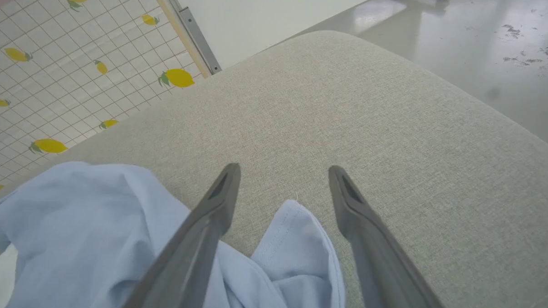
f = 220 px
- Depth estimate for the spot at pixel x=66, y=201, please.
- about 224mm
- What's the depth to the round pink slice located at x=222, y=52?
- not in this picture
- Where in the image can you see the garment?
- x=294, y=241
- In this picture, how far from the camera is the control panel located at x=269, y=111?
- not found
